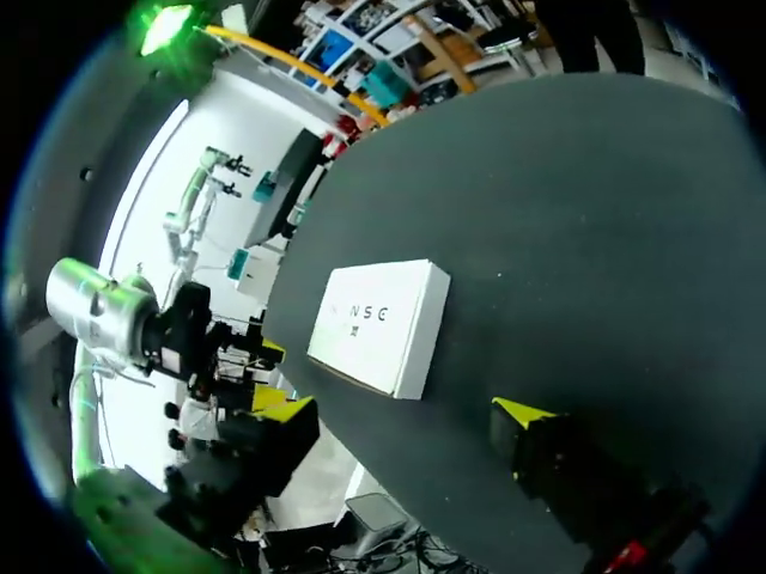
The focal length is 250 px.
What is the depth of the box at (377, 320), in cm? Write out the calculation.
Real size ≈ 14.7 cm
Endpoints: (362, 382), (393, 262)
Size in pixels = √((393 - 362)² + (382 - 262)²) = 124 px
Depth = focal length · real size / size in pixels = 250 · 14.7 / 124 = 29.6 cm
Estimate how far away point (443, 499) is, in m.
0.200
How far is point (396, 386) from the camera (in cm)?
24.1
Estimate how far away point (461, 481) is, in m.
0.197
